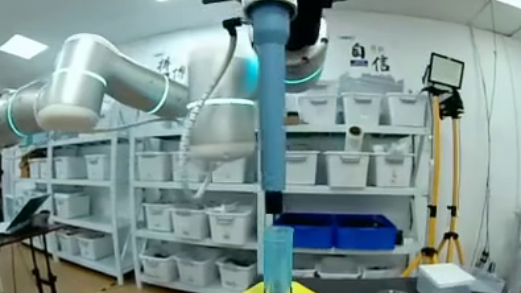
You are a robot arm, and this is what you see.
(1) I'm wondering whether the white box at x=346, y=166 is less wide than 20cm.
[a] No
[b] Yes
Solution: [a] No
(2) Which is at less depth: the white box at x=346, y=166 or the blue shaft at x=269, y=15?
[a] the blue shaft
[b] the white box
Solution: [a] the blue shaft
